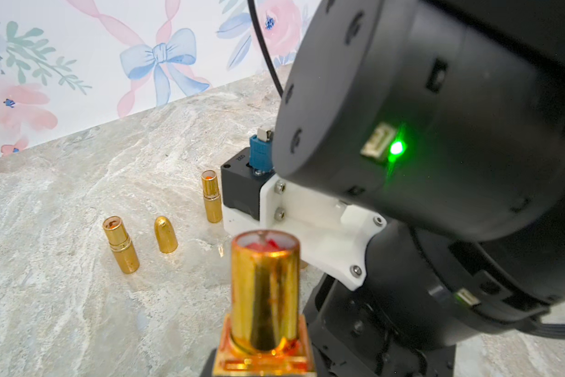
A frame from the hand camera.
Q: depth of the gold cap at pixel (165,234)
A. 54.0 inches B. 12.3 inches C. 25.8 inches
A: B
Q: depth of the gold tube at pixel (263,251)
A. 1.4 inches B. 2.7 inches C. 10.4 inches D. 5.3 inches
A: B
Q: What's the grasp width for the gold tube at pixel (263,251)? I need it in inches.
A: 0.6 inches
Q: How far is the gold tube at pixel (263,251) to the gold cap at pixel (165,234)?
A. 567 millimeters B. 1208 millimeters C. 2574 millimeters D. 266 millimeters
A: D
